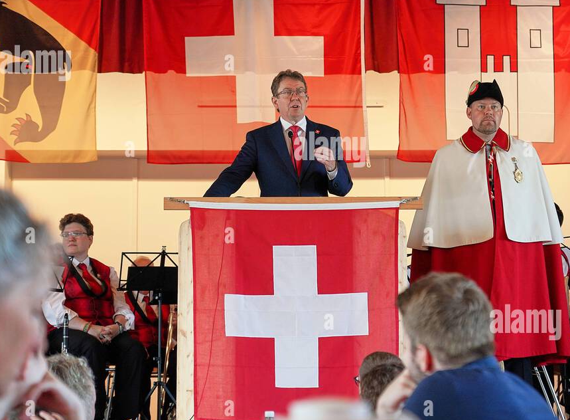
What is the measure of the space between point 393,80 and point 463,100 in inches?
74.5

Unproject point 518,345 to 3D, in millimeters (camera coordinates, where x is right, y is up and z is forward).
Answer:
(1023, -592, 4007)

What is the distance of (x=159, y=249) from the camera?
799 centimetres

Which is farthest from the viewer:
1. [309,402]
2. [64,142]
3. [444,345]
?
[64,142]

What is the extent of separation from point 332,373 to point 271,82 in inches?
119

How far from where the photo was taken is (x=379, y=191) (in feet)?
26.1

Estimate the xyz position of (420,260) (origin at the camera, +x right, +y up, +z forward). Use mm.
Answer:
(622, -233, 4211)

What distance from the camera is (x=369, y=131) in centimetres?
786

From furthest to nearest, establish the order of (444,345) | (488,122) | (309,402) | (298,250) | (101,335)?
(101,335)
(488,122)
(298,250)
(444,345)
(309,402)

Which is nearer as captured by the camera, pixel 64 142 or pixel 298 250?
pixel 298 250

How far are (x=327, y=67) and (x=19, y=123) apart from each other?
6.63ft

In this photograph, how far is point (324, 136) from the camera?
425cm

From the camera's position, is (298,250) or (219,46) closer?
(298,250)

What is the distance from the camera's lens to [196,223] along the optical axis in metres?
3.52

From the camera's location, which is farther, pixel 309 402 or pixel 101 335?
pixel 101 335

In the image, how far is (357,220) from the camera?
138 inches

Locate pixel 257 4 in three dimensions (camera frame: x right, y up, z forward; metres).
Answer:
(-0.18, 1.34, 6.01)

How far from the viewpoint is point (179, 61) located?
19.7 ft

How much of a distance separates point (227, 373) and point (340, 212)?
2.38ft

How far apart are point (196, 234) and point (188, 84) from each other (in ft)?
8.78

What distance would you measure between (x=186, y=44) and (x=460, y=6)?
182cm

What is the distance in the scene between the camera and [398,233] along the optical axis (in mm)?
3589

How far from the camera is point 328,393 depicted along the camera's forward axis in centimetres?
334
